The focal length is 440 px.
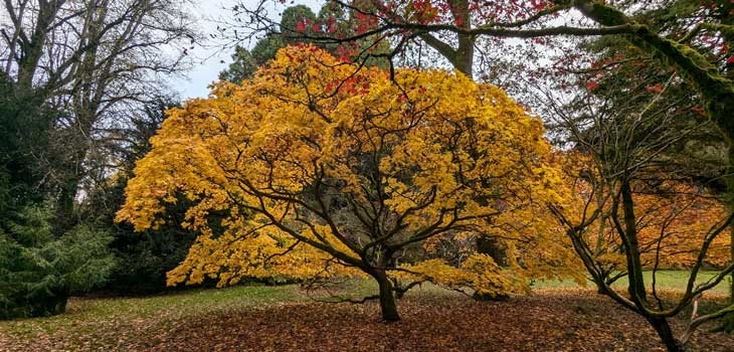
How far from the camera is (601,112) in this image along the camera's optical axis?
483 cm

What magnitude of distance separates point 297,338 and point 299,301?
14.9 ft

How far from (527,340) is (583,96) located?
13.4 feet

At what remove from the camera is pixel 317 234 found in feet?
23.1

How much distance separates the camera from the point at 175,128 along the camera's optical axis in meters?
6.16

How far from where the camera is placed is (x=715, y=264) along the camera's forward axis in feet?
31.2

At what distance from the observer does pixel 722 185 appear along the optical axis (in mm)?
8484

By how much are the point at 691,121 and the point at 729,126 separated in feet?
15.8

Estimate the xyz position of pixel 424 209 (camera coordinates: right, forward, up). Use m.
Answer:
(0.85, 6.41, -0.49)

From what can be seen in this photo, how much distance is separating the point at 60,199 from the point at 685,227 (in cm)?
1654

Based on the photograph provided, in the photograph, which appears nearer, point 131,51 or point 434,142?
point 434,142

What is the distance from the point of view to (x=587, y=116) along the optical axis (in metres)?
8.36

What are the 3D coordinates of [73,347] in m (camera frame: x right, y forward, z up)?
(-4.21, 6.29, -2.46)

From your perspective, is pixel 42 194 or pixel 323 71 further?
pixel 42 194

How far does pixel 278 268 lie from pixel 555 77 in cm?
599

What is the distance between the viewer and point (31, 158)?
12.5 m

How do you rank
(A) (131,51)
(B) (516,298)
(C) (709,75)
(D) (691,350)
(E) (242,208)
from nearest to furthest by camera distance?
(C) (709,75) → (D) (691,350) → (E) (242,208) → (B) (516,298) → (A) (131,51)

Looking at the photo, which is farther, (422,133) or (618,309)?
(618,309)

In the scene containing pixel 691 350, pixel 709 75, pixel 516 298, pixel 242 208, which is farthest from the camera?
pixel 516 298

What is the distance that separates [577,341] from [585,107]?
411 cm

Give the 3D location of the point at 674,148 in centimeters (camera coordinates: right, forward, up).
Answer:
(571, 814, 51)

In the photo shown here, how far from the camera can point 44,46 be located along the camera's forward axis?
13.8m

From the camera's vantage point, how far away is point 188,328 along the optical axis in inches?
295
